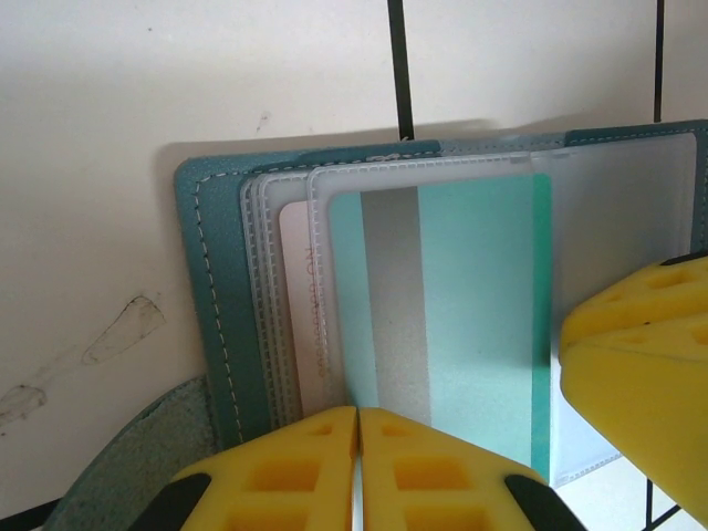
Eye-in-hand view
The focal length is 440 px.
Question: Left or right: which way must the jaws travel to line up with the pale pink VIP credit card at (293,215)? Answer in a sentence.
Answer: Relative to my fingers, the pale pink VIP credit card at (293,215) is on my left.

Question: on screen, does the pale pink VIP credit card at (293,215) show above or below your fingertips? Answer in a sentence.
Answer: The pale pink VIP credit card at (293,215) appears above the fingertips in the shot.

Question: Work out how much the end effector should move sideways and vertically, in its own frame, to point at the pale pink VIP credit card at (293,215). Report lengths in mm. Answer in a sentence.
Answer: The alignment correction needed for the pale pink VIP credit card at (293,215) in the gripper frame is 12 mm left and 45 mm up.

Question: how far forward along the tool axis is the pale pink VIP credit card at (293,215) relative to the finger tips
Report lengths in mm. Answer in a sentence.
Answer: The approach-axis offset between the TCP and the pale pink VIP credit card at (293,215) is 9 mm.

